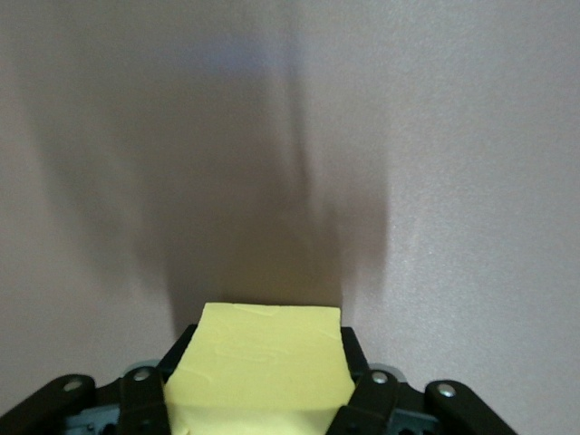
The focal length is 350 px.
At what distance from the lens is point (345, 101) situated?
134 mm

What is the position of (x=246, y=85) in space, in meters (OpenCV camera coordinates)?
(-0.018, -0.053, 0.136)

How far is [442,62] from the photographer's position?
12.7cm

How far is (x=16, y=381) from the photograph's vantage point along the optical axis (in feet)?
0.620

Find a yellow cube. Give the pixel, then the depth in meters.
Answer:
[258, 362], 0.123 meters

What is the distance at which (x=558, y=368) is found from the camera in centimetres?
15.8

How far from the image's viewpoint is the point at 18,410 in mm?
95

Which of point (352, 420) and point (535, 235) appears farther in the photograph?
point (535, 235)

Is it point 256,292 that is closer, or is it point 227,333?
point 227,333

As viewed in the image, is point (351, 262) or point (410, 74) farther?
point (351, 262)

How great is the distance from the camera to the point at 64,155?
150mm

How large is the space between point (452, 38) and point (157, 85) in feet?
0.369

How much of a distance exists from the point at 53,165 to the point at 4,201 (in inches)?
1.27

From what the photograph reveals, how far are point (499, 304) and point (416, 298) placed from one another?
36 mm

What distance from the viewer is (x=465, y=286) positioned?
0.496ft

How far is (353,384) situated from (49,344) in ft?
0.525

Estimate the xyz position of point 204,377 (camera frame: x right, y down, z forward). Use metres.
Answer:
(-0.029, 0.052, 0.116)

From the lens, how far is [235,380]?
0.115 meters
